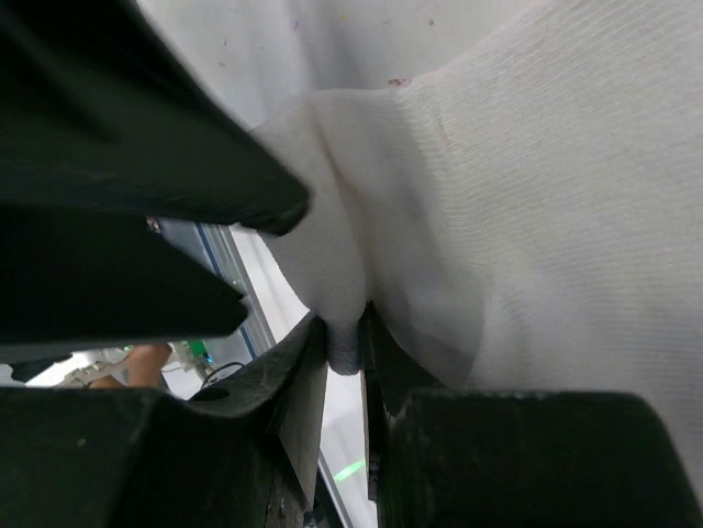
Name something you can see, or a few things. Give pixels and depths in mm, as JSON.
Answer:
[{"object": "white sock", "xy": [527, 198], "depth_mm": 85}]

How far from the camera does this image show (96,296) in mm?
107

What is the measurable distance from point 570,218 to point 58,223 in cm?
12.4

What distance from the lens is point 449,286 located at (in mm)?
115

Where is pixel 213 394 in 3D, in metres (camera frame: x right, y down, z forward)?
(-0.025, 0.023, 0.074)

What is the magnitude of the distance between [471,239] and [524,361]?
0.032m

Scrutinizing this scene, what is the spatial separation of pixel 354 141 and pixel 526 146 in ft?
0.159

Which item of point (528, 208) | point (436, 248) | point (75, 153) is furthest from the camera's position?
point (436, 248)

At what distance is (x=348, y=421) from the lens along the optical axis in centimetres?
24.2

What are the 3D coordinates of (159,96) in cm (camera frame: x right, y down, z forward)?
(-3.8, -3.1, 8.1)

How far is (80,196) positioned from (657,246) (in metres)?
0.091

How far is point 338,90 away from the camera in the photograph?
0.112 meters

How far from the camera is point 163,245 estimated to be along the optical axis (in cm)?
12.4

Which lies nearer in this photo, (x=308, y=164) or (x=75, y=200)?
(x=75, y=200)

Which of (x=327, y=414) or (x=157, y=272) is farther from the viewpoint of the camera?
(x=327, y=414)

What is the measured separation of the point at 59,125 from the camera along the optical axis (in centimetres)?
6.6

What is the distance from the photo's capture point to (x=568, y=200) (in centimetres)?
7.8

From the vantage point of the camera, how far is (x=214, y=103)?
0.087 meters
